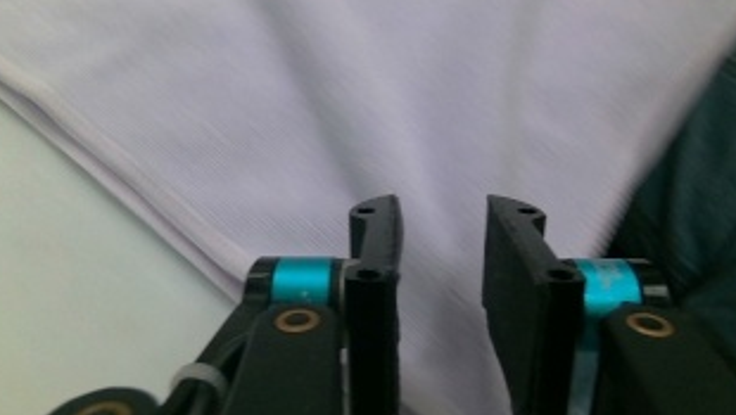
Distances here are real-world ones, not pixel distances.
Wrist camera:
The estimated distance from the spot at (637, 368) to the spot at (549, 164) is 13.1 cm.
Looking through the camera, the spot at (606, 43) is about 20.8 cm away.
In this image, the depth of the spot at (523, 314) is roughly 8.3 cm.
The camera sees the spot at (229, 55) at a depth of 19.1 cm.
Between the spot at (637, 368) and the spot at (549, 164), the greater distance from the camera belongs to the spot at (549, 164).
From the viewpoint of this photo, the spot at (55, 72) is 18.7 cm away.
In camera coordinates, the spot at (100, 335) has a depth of 13.4 cm.
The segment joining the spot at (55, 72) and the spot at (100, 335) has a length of 10.5 cm.
